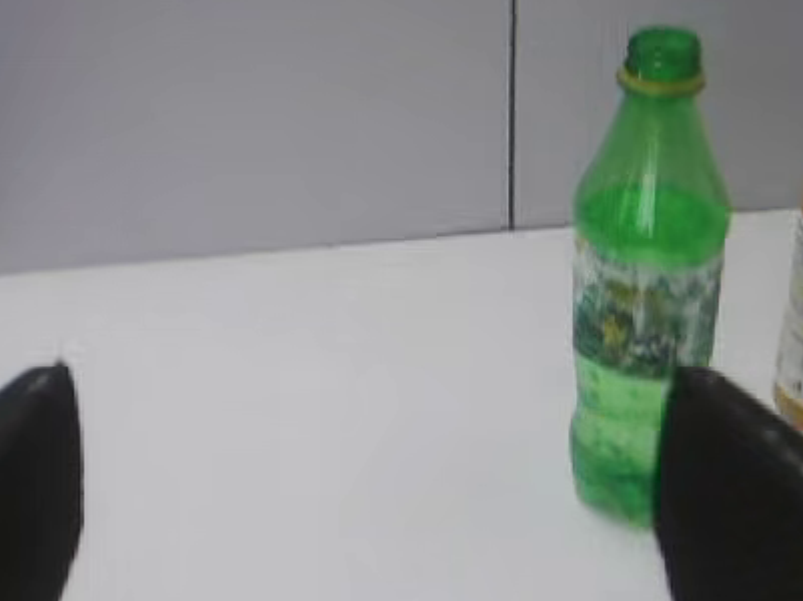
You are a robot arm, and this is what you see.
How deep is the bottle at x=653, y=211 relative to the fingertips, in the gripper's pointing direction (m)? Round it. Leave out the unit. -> 0.24
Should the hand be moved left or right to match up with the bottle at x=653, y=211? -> right
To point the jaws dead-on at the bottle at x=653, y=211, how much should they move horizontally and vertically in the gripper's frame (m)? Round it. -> right by 0.11, down by 0.07
